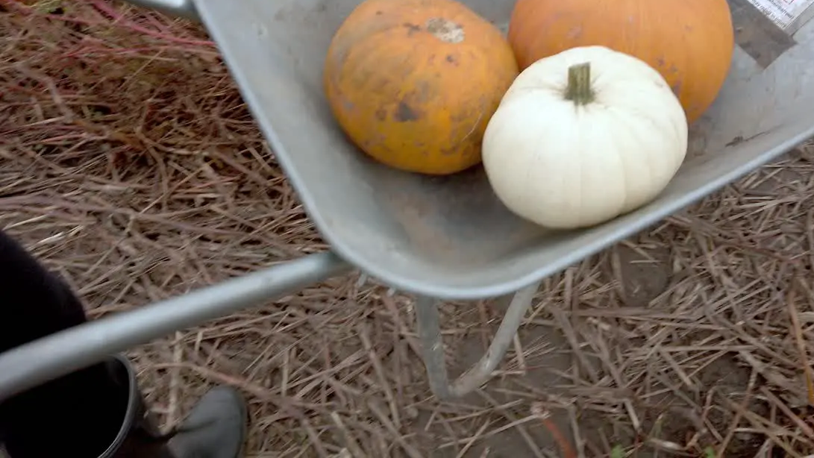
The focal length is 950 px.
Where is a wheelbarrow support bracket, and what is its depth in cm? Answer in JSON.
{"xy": [486, 359], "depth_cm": 131.1}
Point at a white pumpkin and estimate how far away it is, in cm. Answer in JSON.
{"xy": [585, 138], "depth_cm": 109.3}
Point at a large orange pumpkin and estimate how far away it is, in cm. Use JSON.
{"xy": [630, 11], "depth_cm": 121.3}
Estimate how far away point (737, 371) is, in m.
1.688
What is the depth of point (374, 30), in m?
1.175
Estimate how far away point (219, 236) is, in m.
1.807
